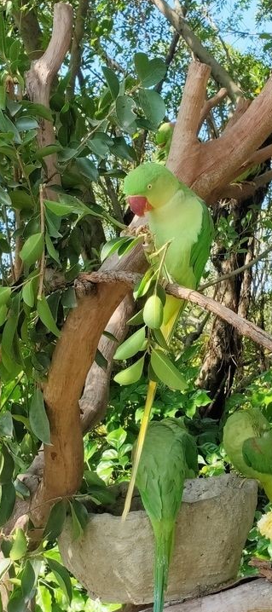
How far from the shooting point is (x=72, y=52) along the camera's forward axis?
1.66m

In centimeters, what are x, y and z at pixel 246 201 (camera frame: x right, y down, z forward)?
(33, -31, 204)

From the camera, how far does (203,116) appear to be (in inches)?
38.3

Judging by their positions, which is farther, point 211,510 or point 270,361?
point 270,361

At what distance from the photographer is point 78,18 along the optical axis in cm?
168

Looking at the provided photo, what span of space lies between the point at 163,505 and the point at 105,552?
0.43 feet

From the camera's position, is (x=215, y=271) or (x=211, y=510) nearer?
(x=211, y=510)

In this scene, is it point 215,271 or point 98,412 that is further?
point 215,271

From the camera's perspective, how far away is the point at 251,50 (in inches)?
124

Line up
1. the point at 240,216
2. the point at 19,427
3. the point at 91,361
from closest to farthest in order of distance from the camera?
the point at 91,361, the point at 19,427, the point at 240,216

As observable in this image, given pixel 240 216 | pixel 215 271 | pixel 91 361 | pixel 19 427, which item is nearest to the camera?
pixel 91 361

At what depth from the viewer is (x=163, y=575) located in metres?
0.82

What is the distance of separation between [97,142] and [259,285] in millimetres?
1492

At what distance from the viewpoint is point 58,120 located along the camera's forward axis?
978 mm

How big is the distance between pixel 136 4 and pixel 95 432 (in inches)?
66.6

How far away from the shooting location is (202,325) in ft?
7.47

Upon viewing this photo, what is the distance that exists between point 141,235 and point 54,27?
0.41 metres

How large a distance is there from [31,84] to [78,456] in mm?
506

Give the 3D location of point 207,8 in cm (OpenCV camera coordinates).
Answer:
(31, -127, 291)

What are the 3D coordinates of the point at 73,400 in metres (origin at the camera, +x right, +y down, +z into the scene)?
(-0.08, 0.12, 0.87)

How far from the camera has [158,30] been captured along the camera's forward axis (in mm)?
2739

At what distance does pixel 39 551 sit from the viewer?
3.04ft

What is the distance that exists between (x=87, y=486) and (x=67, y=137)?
50cm
